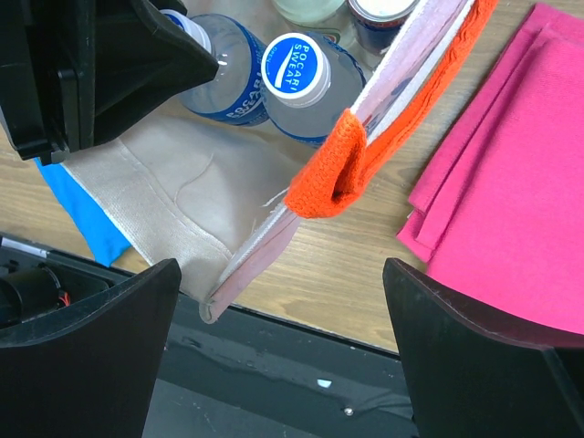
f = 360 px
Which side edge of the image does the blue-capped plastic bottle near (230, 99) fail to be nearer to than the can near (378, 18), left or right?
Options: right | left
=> right
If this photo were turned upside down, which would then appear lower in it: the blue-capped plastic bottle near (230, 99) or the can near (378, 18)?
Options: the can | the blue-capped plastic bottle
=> the can
